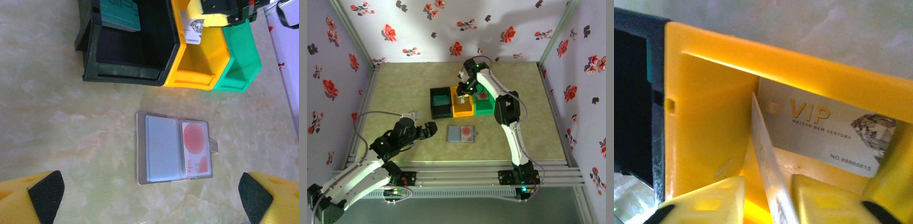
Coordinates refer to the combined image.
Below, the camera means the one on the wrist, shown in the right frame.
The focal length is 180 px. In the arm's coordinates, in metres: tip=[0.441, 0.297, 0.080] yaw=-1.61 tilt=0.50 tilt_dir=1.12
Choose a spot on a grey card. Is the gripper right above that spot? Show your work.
Grey card: at (824, 126)
Spot straight below the gripper: (796, 147)
Gap right in the picture ≈ 0.018 m
Gap up in the picture ≈ 0.020 m
Picture right, in the arm's axes = (cos(yaw), sin(yaw)) = (cos(-1.61), sin(-1.61)) = (-0.039, -0.999)
Picture up, in the arm's axes = (-sin(yaw), cos(yaw)) = (0.999, -0.039)
Move = gap right × picture right + gap up × picture up = 0.018 × (-0.039, -0.999) + 0.020 × (0.999, -0.039) = (0.019, -0.019) m
New position = tip + move = (0.441, 0.297) + (0.019, -0.019) = (0.460, 0.278) m
Length of the move = √(0.019² + (-0.019)²) = 0.027 m
Lined up (within 0.02 m)? 0.027 ≥ 0.02, so no
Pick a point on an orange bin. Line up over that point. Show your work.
Orange bin: at (707, 107)
Spot straight below the gripper: (796, 147)
Gap right in the picture ≈ -0.035 m
Gap up in the picture ≈ 0.038 m
Picture right, in the arm's axes = (cos(yaw), sin(yaw)) = (cos(-1.61), sin(-1.61)) = (-0.039, -0.999)
Picture up, in the arm's axes = (-sin(yaw), cos(yaw)) = (0.999, -0.039)
Move = gap right × picture right + gap up × picture up = -0.035 × (-0.039, -0.999) + 0.038 × (0.999, -0.039) = (0.039, 0.033) m
New position = tip + move = (0.441, 0.297) + (0.039, 0.033) = (0.480, 0.330) m
Length of the move = √(0.039² + 0.033²) = 0.051 m
Already lined up (within 0.02 m)? 0.051 ≥ 0.02, so no
